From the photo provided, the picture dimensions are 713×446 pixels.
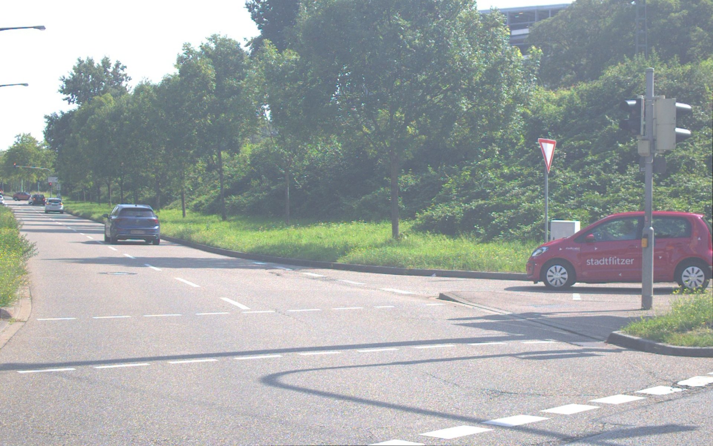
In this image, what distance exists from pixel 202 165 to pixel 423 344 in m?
64.7

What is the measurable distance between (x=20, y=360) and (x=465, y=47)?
22.5m

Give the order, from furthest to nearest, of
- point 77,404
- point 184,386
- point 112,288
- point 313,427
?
point 112,288
point 184,386
point 77,404
point 313,427

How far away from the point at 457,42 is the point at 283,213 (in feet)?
85.8

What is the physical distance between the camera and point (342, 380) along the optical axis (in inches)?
442

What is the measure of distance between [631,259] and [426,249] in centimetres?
950

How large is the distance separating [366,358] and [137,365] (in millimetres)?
2295

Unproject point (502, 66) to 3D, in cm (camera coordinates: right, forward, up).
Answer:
(402, 3453, 410)

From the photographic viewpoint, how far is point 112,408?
9520 millimetres

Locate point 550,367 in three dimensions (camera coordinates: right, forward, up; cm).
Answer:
(189, 1222, -142)

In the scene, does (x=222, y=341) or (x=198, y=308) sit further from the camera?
(x=198, y=308)

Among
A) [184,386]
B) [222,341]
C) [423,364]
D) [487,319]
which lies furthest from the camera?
[487,319]

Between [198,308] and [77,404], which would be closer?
[77,404]

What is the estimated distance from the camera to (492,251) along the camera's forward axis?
28884 millimetres

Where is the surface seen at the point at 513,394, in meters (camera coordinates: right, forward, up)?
(1.31, 10.47, -1.43)

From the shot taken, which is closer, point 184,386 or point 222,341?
point 184,386

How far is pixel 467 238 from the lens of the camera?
35768 mm

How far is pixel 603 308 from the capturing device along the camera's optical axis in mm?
19040

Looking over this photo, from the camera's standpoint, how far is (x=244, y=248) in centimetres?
3850

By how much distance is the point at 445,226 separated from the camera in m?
38.8

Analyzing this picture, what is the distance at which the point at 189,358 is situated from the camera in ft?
41.4

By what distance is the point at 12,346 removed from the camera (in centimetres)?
1364

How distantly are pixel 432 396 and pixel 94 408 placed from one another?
2.67 metres
